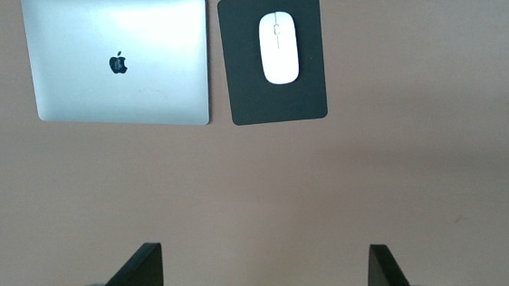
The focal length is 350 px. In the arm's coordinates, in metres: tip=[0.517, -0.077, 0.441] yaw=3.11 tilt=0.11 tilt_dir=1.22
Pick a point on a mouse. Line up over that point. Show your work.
Mouse: at (279, 47)
Going straight down, the gripper lands at: (290, 115)
Error right in the image ≈ -0.015 m
Error up in the image ≈ 0.113 m
Image right, in the arm's axes = (cos(yaw), sin(yaw)) = (cos(3.11), sin(3.11)) = (-1.000, 0.032)
Image up, in the arm's axes = (-sin(yaw), cos(yaw)) = (-0.032, -1.000)
Move = error right × image right + error up × image up = -0.015 × (-1.000, 0.032) + 0.113 × (-0.032, -1.000) = (0.011, -0.113) m
Target = tip + move = (0.517, -0.077) + (0.011, -0.113) = (0.528, -0.190) m
Length of the move = √(0.011² + (-0.113)²) = 0.114 m
Already lined up (within 0.02 m)? 0.114 ≥ 0.02, so no
